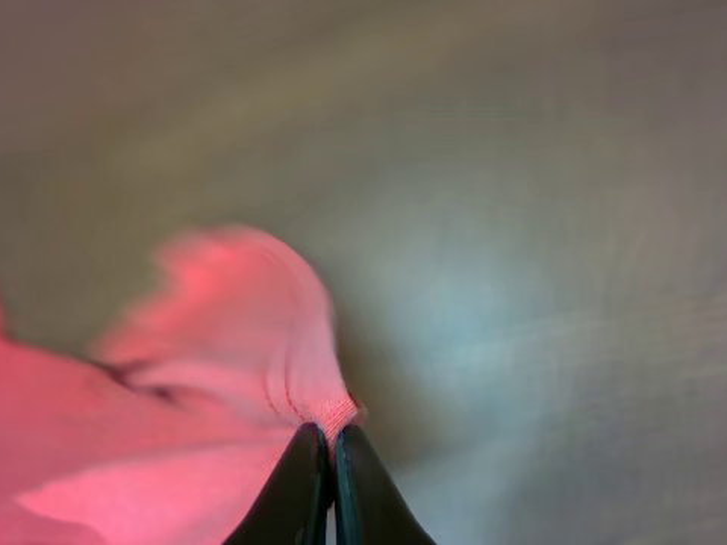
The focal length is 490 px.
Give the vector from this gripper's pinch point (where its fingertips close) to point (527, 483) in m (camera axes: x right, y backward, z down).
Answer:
(0.139, -0.310, 0.136)

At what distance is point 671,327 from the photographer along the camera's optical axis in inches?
16.41

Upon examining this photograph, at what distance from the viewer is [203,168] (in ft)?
1.873

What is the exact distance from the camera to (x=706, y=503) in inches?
14.86

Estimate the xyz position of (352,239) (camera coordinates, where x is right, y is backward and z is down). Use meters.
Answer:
(-0.013, -0.502, -0.033)

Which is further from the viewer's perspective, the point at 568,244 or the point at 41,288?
the point at 41,288

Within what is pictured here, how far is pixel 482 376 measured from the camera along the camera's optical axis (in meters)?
0.436

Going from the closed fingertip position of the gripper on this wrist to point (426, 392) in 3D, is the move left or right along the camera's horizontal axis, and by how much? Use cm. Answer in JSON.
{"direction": "right", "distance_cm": 6.2}

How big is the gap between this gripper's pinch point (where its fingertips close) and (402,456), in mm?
361

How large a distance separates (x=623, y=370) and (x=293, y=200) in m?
0.349

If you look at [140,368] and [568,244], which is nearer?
[568,244]

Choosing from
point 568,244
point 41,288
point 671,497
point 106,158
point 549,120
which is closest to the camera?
point 671,497

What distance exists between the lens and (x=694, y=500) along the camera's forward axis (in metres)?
0.379

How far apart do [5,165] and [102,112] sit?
0.165 metres

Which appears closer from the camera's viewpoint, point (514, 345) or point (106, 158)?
point (514, 345)

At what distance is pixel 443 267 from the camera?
0.473 m

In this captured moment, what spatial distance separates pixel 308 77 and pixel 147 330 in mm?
343

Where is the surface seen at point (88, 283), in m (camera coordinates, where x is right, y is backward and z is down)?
(-0.326, -0.559, 0.014)

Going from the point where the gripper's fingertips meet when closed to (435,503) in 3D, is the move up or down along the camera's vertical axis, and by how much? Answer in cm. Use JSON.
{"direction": "down", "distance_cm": 15.8}

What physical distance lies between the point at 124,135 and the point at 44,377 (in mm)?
306

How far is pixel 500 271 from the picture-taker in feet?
1.511

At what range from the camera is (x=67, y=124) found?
56.2 centimetres

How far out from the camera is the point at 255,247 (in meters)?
0.522

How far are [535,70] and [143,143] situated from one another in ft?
1.529

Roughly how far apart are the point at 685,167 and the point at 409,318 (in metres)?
0.278

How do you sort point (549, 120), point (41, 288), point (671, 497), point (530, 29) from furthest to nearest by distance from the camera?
1. point (41, 288)
2. point (530, 29)
3. point (549, 120)
4. point (671, 497)

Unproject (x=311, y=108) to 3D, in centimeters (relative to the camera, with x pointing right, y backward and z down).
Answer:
(-6.1, -56.3, -18.9)
